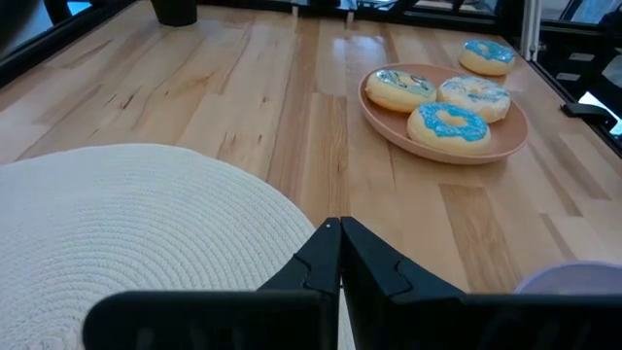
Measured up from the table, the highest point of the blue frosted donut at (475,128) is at 4 cm.
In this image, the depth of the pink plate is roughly 35 cm.
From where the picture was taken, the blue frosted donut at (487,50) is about 47 cm away.
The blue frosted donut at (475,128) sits 31 cm from the camera.
